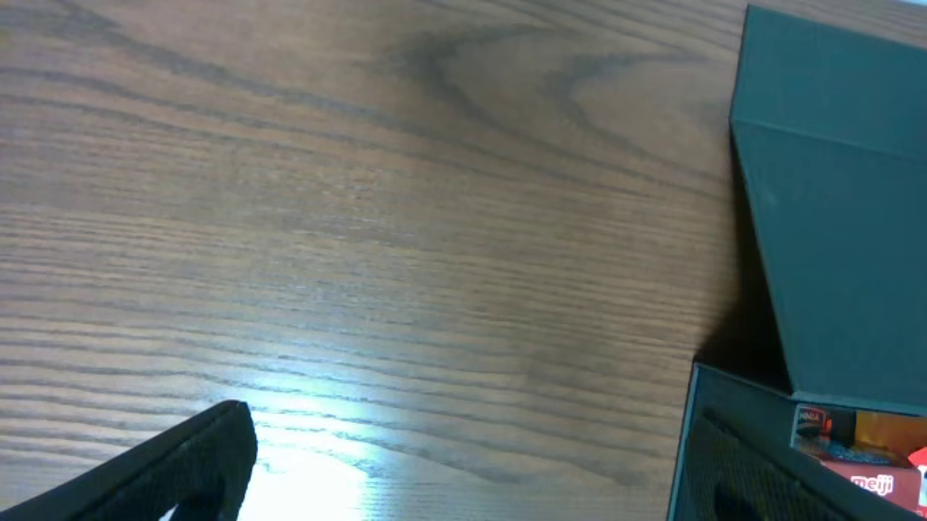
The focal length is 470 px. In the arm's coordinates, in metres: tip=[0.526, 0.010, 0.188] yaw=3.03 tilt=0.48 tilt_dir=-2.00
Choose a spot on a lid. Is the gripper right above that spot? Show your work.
Lid: at (829, 113)
Going straight down, the gripper lands at: (413, 316)
Gap right in the image ≈ 0.285 m
Gap up in the image ≈ 0.140 m
Image right, in the arm's axes = (cos(yaw), sin(yaw)) = (cos(3.03), sin(3.03)) = (-0.994, 0.111)
Image up, in the arm's axes = (-sin(yaw), cos(yaw)) = (-0.111, -0.994)
Move = gap right · image right + gap up · image up = 0.285 · (-0.994, 0.111) + 0.140 · (-0.111, -0.994) = (-0.299, -0.108) m
New position = tip + move = (0.526, 0.010) + (-0.299, -0.108) = (0.227, -0.098) m
Distance to move = √((-0.299)² + (-0.108)²) = 0.318 m
Lined up (within 0.02 m)? 0.318 ≥ 0.02, so no
